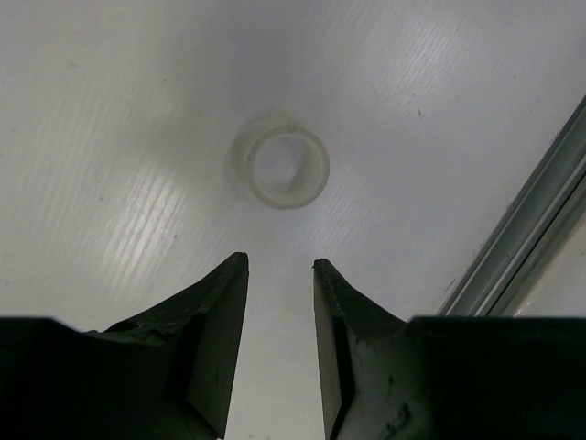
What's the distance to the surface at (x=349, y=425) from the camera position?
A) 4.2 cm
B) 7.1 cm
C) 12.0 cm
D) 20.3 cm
B
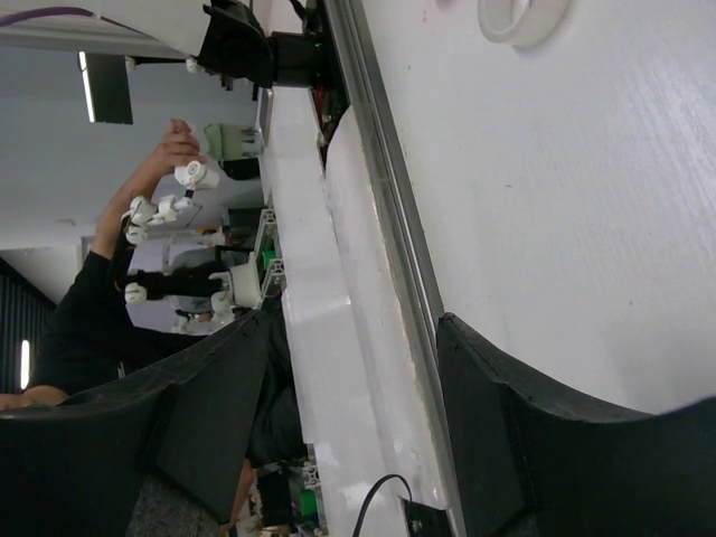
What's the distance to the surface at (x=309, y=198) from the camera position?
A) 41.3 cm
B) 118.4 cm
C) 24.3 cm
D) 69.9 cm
D
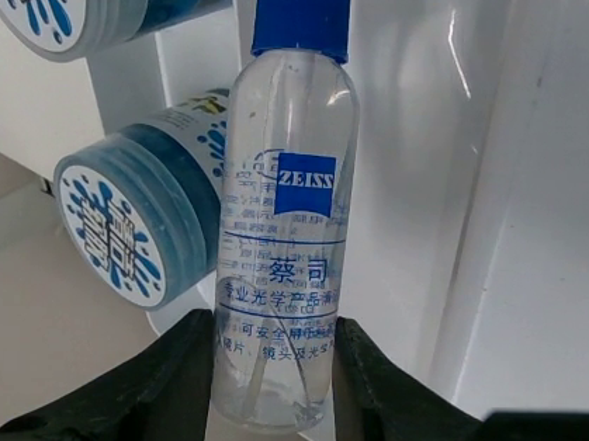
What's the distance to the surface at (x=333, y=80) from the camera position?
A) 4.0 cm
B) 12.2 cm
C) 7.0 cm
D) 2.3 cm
B
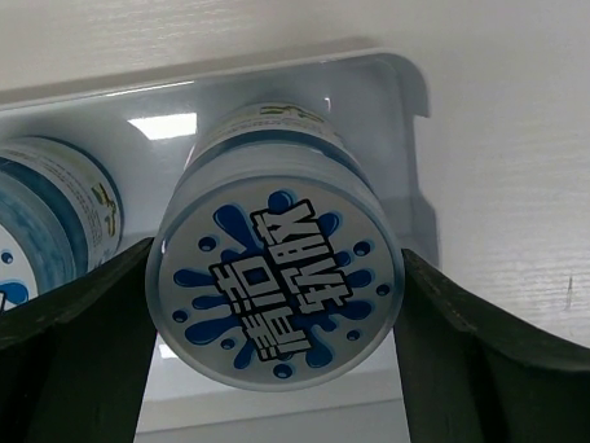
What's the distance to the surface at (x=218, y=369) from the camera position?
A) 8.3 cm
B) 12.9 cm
B
